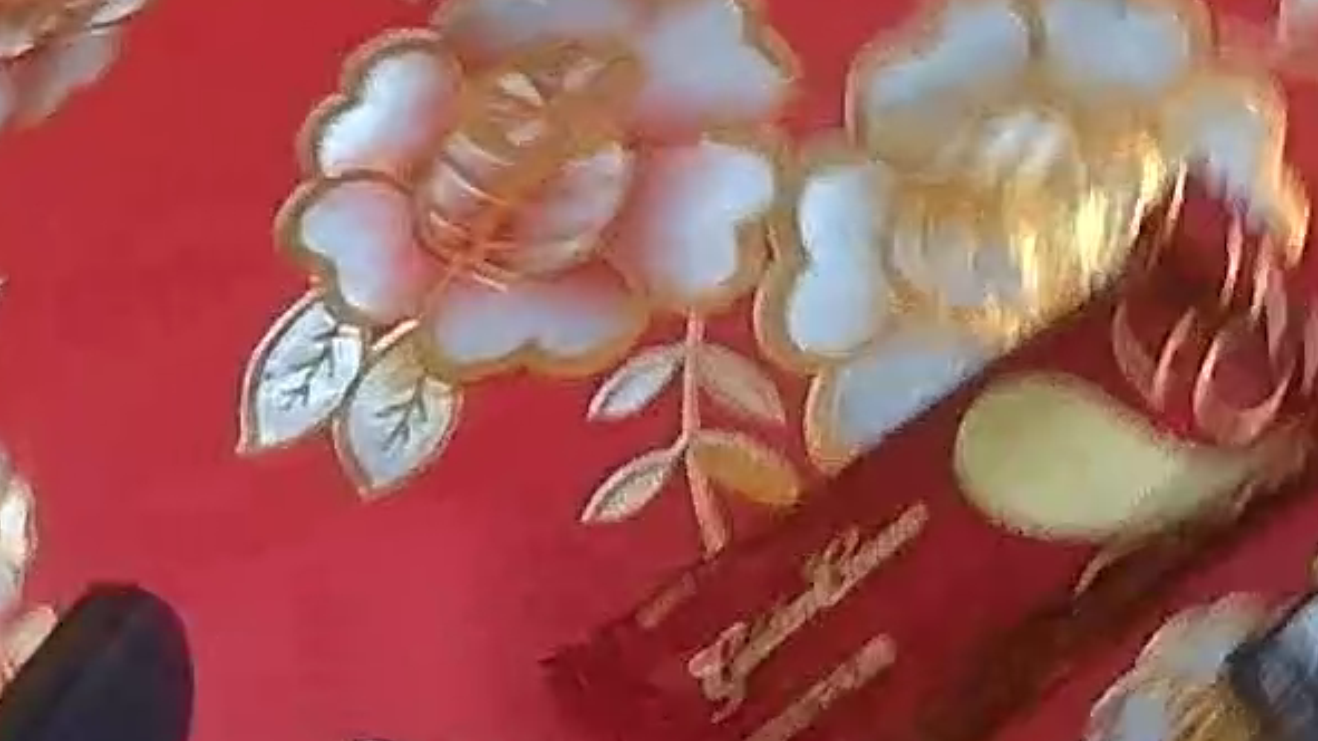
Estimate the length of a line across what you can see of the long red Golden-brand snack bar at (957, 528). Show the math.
Actual size: about 2.8 cm
Opposite edges: (889, 438), (1063, 670)
Apparent size = sqrt((1063 - 889)^2 + (670 - 438)^2) = 290 px
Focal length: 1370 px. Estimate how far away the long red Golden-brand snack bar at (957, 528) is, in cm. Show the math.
Distance from the camera = focal length * actual size / apparent size = 1370 * 2.8 / 290 = 13.2 cm
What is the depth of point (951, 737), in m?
0.119
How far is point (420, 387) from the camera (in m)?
0.150
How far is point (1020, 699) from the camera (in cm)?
12.1
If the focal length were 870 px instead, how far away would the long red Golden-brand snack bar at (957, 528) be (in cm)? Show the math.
Distance from the camera = focal length * actual size / apparent size = 870 * 2.8 / 290 = 8.4 cm
